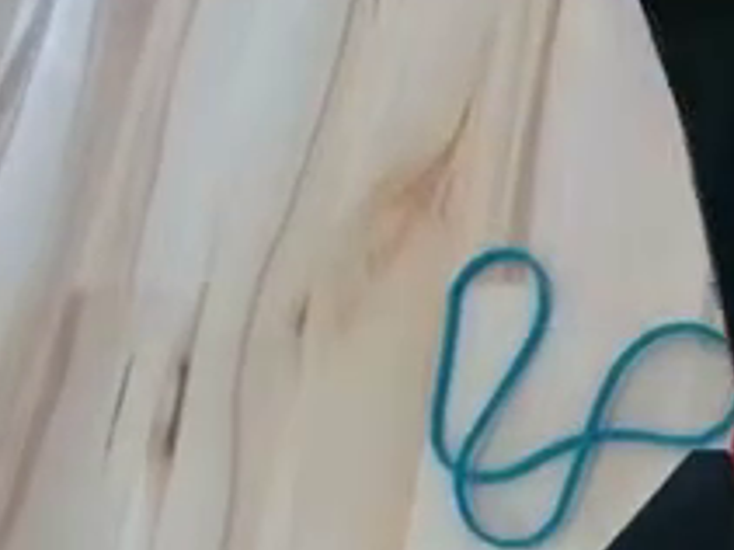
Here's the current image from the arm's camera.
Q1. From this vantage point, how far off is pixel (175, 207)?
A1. Its depth is about 14.5 in.

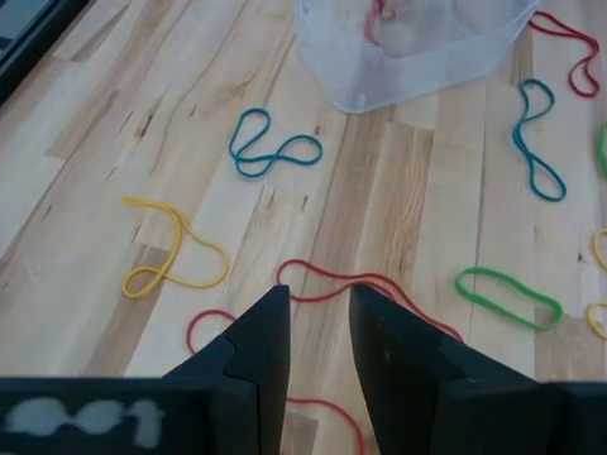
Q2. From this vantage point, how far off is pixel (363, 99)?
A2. Its depth is about 15.0 in.

